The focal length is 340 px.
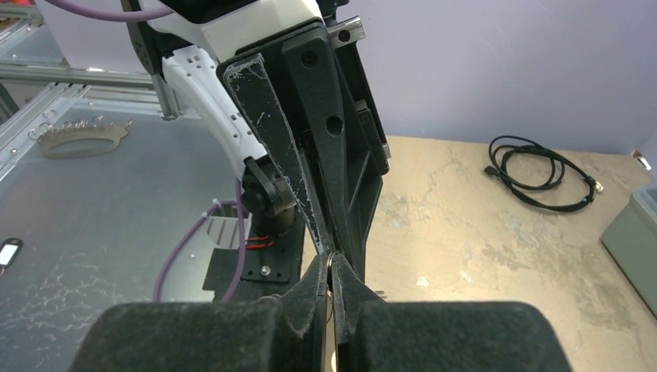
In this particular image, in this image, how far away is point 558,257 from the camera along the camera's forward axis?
0.540 m

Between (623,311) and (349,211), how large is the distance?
545mm

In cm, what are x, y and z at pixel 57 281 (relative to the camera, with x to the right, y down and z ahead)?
(-37.1, 12.2, 44.4)

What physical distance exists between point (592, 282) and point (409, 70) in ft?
1.531

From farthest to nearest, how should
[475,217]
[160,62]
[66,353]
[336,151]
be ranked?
[475,217] > [160,62] > [66,353] > [336,151]

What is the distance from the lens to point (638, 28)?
576 mm

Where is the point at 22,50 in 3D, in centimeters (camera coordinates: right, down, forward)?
(-78.9, -35.3, 84.3)

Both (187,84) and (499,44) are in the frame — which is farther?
(499,44)

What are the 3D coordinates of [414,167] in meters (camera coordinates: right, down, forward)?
(0.156, -0.044, 0.657)

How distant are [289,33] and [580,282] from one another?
576 mm

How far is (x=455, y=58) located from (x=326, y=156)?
55.7 cm

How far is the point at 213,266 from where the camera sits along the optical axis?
18.78 inches

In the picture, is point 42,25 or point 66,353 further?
point 42,25

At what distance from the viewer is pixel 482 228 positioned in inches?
22.39

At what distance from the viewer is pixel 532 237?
0.563 meters

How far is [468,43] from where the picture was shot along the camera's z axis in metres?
0.598

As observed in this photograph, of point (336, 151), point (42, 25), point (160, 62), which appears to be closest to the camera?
point (336, 151)

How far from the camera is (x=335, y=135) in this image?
16.4 centimetres

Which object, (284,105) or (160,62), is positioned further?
(160,62)

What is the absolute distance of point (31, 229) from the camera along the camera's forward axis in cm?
49.5

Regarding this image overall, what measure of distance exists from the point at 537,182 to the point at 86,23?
96.9 cm

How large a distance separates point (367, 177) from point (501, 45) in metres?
0.542

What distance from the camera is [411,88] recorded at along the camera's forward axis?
2.174 ft
